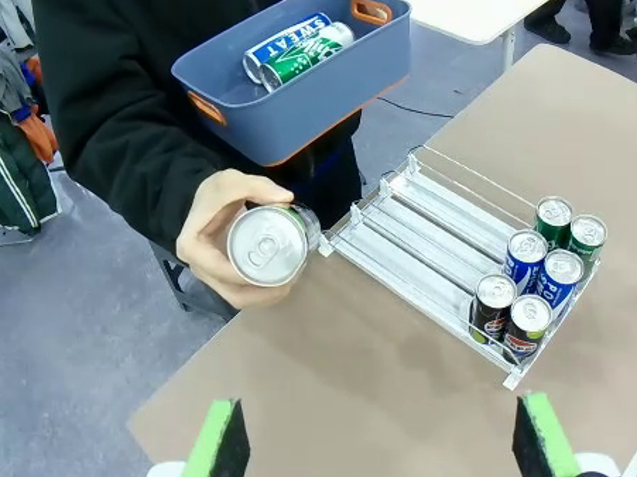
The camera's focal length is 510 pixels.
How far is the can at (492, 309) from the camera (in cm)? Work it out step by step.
Actual size ≈ 4.7 cm
Edge pixels: (472, 302), (507, 315)
Apparent size = √((507 - 472)² + (315 - 302)²) = 37 px
Depth = focal length × actual size / apparent size = 510 × 4.7 / 37 = 64.8 cm
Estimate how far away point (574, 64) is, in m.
1.064
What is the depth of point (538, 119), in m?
0.965
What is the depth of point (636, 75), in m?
2.443
